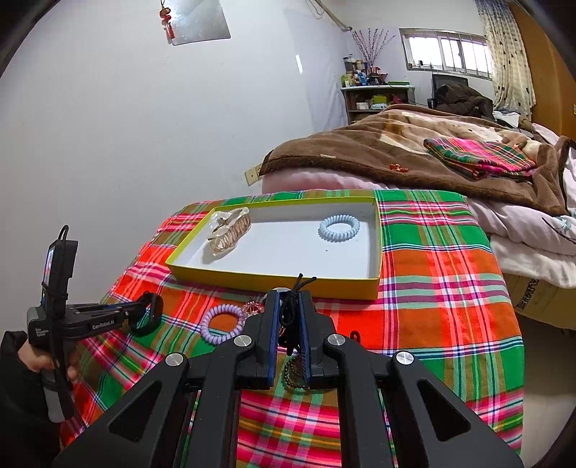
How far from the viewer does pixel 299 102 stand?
57.39 inches

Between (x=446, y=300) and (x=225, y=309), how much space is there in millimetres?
234

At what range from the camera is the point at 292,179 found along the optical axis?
549 mm

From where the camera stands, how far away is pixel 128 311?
22.1 centimetres

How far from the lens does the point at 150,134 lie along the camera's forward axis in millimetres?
770

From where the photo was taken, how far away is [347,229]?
29.7 cm

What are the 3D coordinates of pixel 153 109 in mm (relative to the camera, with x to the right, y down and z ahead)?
(-598, -593, 732)

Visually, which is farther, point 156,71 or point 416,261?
point 156,71

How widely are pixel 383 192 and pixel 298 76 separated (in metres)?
1.568

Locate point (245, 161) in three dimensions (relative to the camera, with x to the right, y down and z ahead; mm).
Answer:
(-243, -480, 1249)

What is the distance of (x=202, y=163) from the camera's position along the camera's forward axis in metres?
1.038

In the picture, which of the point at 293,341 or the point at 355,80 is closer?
the point at 293,341

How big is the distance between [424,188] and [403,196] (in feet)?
0.455

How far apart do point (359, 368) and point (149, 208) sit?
106.3 centimetres

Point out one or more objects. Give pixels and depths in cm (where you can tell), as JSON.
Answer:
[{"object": "brown blanket", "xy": [414, 151], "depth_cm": 58.3}, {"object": "purple spiral hair tie", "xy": [221, 322]}, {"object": "black cord hair tie", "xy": [290, 309]}, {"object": "yellow-green box", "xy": [274, 280], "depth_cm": 22.3}, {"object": "folded plaid cloth", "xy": [479, 154]}, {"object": "pale blue spiral hair tie", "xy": [339, 228]}]

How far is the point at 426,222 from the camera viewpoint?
0.270 m

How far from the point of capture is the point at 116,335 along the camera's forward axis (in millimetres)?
228

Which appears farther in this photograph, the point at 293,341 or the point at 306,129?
the point at 306,129
